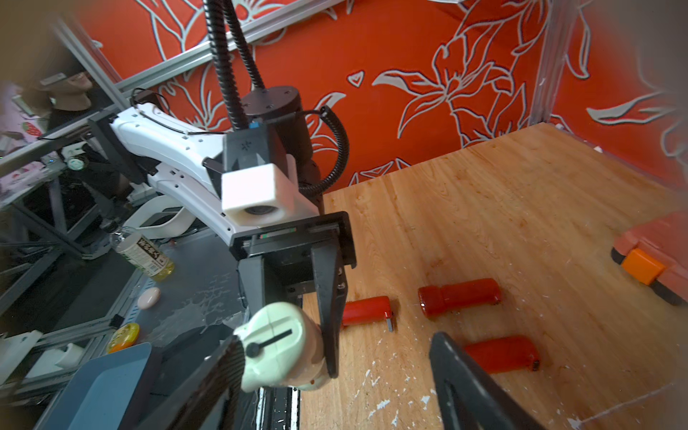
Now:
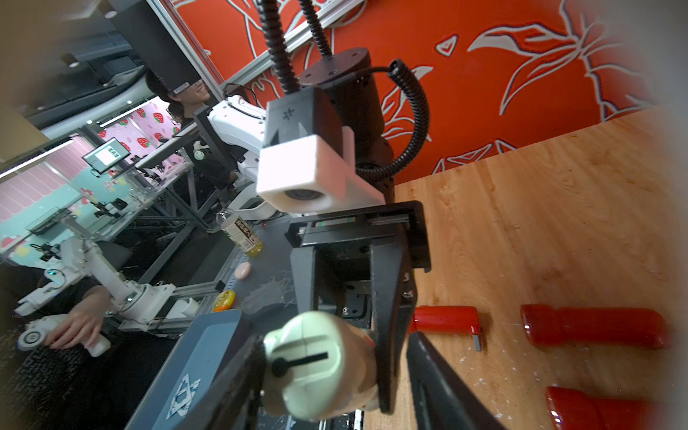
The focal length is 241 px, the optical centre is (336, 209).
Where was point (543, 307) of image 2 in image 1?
[432, 288]
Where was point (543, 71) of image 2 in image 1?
[424, 108]
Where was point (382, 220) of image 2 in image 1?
[318, 228]
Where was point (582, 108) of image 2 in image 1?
[450, 137]
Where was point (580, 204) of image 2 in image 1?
[451, 209]
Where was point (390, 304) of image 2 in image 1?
[330, 293]
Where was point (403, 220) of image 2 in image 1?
[334, 227]
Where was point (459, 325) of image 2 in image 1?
[376, 313]
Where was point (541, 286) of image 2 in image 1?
[430, 272]
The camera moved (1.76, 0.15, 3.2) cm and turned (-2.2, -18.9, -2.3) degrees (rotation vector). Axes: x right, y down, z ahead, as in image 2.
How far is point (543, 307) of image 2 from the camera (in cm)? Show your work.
Match in image 1: (432, 288)
Lens distortion: small
Corrected for the turn = (432, 288) rotated by (2.2, 18.9, 2.3) degrees = (536, 300)
Disparity in x = 536 - 543 = -7 px, too small to triangulate
Estimated depth ≈ 30.3 cm
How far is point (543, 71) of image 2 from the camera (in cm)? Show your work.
Match in image 1: (424, 108)
Lens distortion: small, but non-square pixels can throw off triangulation
Estimated depth ≈ 52.1 cm
